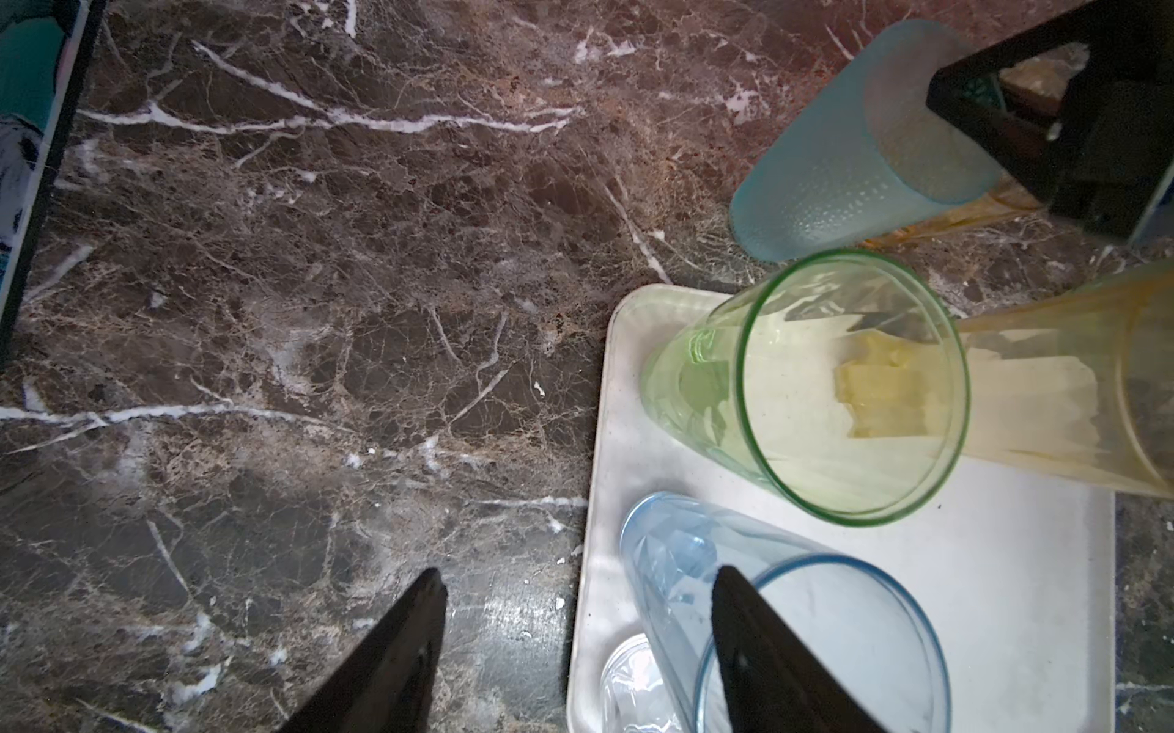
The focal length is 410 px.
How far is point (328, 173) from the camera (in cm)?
25.4
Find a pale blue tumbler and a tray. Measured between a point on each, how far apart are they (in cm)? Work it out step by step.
Pale blue tumbler: pixel (870, 164), depth ≈ 18.2 cm
Tray: pixel (1000, 556), depth ≈ 29.3 cm
Difference in the image plane ≈ 27.4 cm
Depth difference = 29.3 - 18.2 = 11.1 cm
Total distance = √(difference in the image plane² + depth difference²) = √(27.4² + 11.1²) = 29.6 cm
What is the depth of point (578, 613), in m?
0.248
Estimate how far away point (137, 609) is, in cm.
22.3
